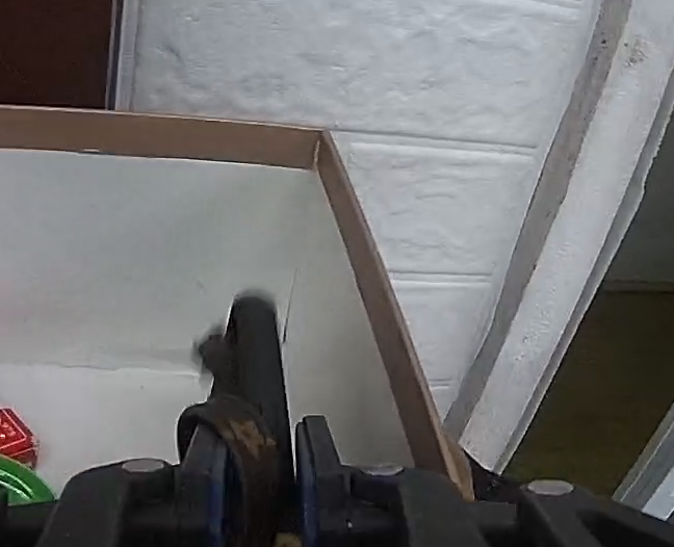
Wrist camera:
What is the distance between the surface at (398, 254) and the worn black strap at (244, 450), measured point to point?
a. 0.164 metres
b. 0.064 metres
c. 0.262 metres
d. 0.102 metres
c
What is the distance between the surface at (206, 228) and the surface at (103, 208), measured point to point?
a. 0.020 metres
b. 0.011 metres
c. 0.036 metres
c
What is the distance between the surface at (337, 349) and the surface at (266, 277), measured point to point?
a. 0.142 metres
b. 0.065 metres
b
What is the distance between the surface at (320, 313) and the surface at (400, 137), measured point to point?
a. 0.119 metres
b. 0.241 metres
a
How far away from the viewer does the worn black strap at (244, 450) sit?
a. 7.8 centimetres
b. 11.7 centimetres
b
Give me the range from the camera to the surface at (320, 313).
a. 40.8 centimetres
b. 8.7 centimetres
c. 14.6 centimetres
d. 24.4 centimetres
d
